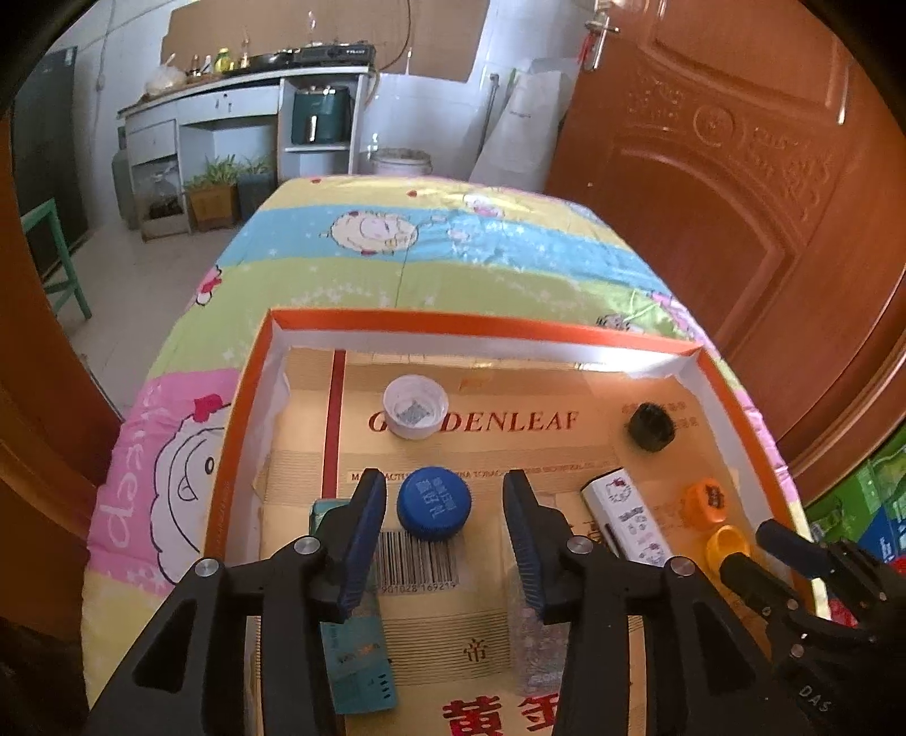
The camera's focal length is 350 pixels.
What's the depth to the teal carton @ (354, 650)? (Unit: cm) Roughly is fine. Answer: 9cm or so.
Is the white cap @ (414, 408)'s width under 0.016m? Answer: No
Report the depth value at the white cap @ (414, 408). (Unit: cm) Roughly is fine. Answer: 16cm from the camera.
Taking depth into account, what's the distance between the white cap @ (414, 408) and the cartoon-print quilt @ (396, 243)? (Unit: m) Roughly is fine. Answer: Looks like 0.19m.
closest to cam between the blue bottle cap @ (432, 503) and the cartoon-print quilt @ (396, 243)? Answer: The blue bottle cap is closest.
